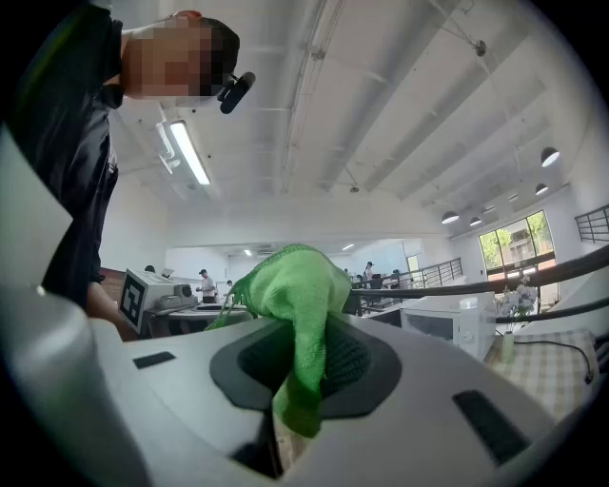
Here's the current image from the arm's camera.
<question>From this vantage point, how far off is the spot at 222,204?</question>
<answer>The spot at 222,204 sits about 3207 millimetres away.</answer>
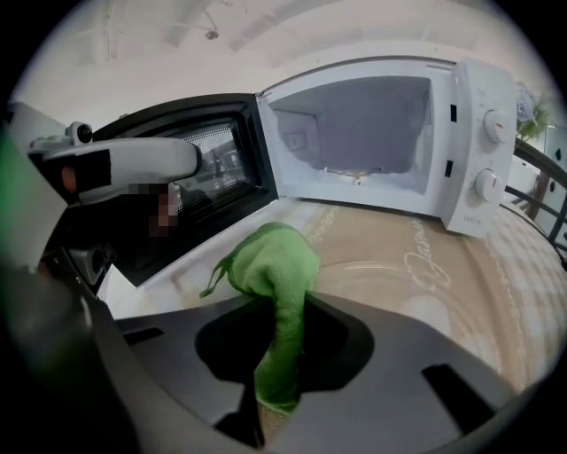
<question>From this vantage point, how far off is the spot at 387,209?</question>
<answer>The spot at 387,209 sits about 237 millimetres away.</answer>
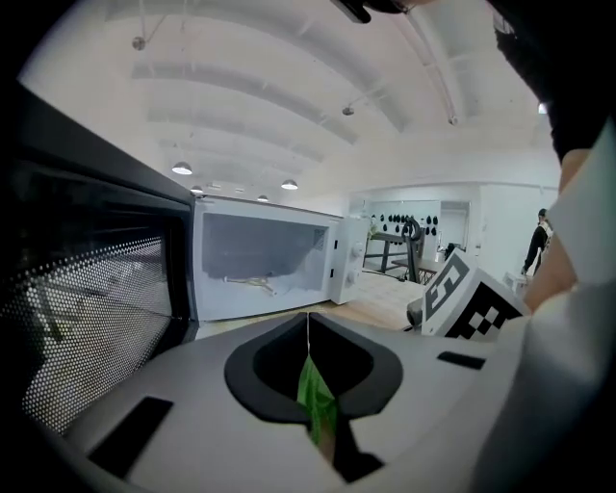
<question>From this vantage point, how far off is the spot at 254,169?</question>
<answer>The spot at 254,169 sits about 5076 millimetres away.</answer>
